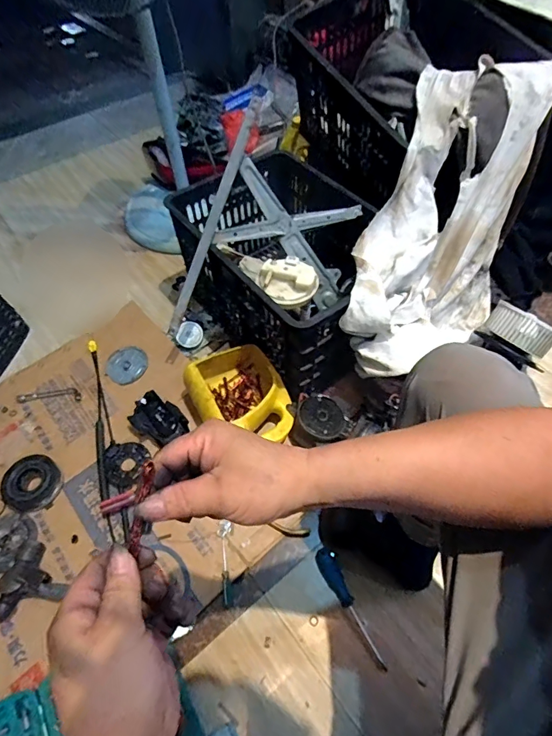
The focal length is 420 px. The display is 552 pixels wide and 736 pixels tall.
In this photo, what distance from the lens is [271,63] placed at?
1.47 m

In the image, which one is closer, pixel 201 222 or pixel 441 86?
pixel 441 86

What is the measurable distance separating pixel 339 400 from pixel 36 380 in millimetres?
718

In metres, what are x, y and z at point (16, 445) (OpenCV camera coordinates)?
(-0.560, 0.167, 0.900)

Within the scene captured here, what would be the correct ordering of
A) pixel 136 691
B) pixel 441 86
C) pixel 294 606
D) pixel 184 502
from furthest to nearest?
pixel 441 86
pixel 294 606
pixel 184 502
pixel 136 691

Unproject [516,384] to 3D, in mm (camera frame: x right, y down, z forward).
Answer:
(234, 17, 406)

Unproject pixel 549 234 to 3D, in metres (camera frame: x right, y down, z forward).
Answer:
(0.746, -0.364, 1.136)

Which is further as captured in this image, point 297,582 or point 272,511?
point 297,582

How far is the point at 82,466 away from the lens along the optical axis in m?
0.87

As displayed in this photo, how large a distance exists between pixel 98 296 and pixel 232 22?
124.8 centimetres

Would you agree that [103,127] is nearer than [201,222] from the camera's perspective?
No

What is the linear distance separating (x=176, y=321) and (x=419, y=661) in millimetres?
750

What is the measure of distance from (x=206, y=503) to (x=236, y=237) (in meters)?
0.66

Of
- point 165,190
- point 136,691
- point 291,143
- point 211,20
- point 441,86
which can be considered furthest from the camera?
point 211,20

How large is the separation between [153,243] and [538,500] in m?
1.22

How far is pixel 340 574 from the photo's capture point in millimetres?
729

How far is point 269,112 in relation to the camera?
1.45 meters

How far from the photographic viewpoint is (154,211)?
1302 millimetres

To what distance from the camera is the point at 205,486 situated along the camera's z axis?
282 millimetres

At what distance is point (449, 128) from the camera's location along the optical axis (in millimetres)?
764

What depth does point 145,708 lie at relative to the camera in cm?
21.7

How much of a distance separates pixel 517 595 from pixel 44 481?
82.6 cm

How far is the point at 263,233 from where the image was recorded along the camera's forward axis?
838 mm
